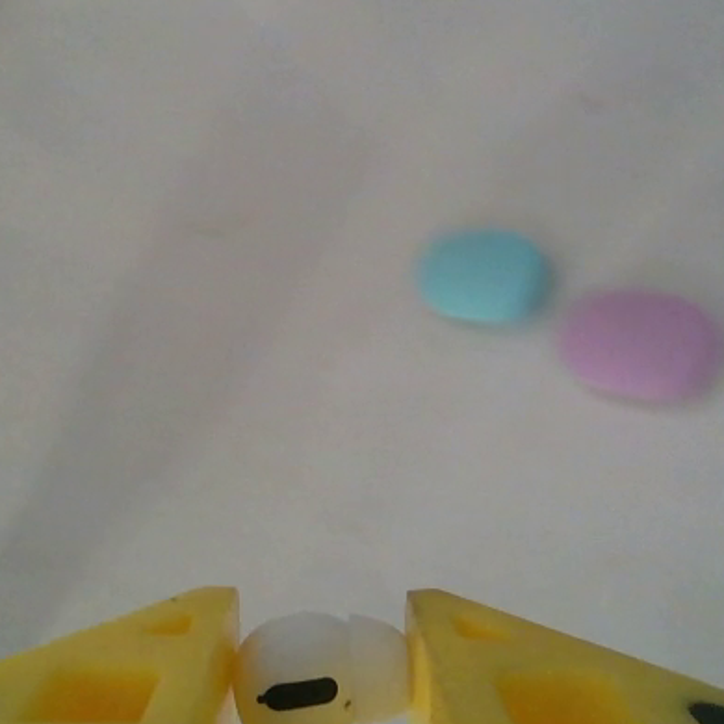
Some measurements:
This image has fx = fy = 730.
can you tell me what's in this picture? a yellow gripper has a rounded white thing with a black oval mark between its jaws, and two smooth rounded objects, one light blue and one pinkish purple, sit on a pale surface.
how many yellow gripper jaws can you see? there are two, one on each side at the bottom.
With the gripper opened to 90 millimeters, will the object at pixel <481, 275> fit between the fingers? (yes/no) Yes
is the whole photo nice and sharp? no, the surface and the things lying on it look blurry.
